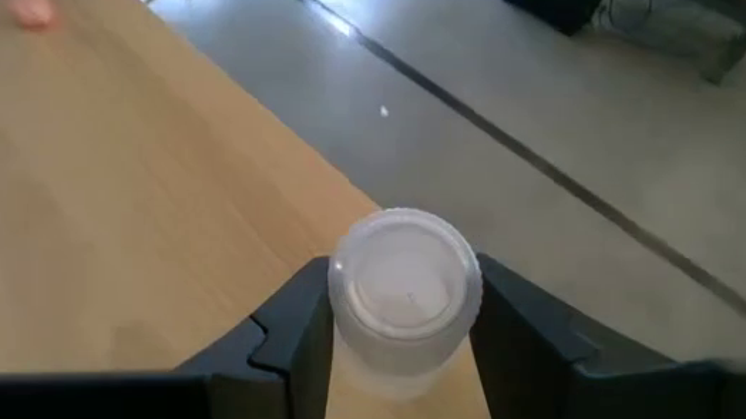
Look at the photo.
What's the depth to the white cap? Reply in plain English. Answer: The depth of the white cap is 9.1 centimetres.
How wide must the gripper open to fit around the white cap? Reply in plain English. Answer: From the image, the width of the white cap is estimated at 3.1 centimetres.
